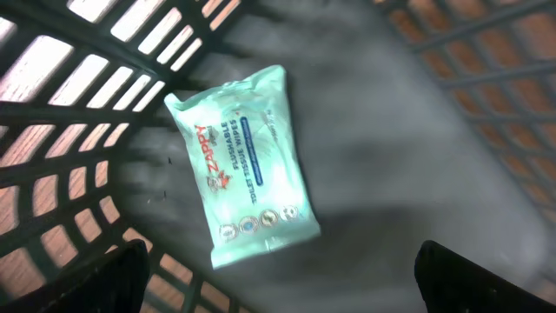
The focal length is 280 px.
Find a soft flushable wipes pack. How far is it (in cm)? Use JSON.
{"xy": [232, 118], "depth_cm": 18.5}
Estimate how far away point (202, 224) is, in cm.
22.0
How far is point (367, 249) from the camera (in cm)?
24.6
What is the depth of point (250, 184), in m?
0.199
